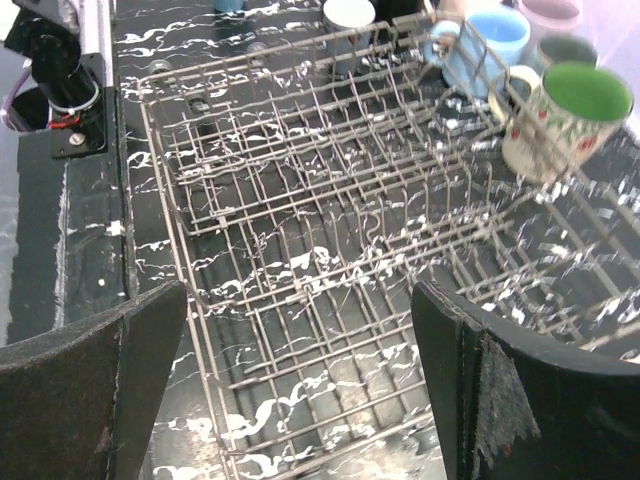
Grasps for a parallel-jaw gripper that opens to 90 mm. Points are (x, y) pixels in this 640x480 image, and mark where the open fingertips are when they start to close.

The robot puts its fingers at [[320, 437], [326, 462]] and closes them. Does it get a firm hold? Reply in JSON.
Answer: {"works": false, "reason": "off_balance"}

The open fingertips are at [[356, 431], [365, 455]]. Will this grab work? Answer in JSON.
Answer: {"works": true}

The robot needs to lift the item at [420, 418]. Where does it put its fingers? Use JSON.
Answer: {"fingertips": [[374, 421], [386, 450]]}

